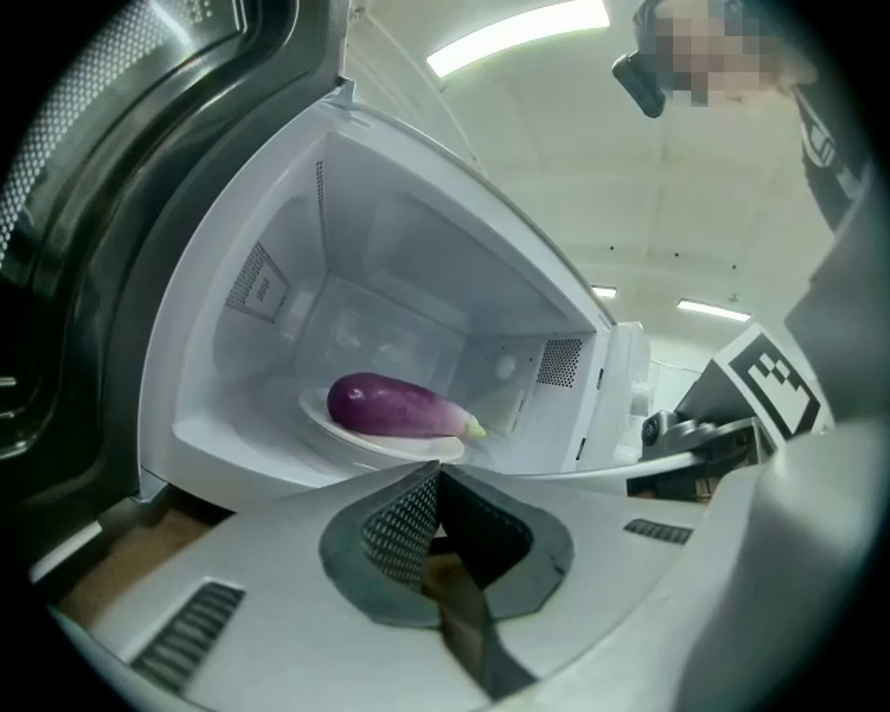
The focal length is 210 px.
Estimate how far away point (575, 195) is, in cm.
216.3
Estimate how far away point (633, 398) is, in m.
0.18
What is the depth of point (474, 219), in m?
0.12
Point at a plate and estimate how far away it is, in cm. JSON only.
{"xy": [424, 454], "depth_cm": 13.9}
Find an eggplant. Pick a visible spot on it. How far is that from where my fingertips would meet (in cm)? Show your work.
Where the fingertips would meet: at (458, 450), depth ~ 11.0 cm
Eggplant: at (369, 403), depth ~ 13.3 cm
Forward = object depth - fingertip depth = 13.3 - 11.0 = 2.3 cm
Right of the fingertips ~ -5.8 cm
Down from the fingertips ~ -2.0 cm
Total distance = sqrt(forward**2 + right**2 + down**2) = sqrt(2.3**2 + (-5.8)**2 + (-2.0)**2) = 6.6 cm
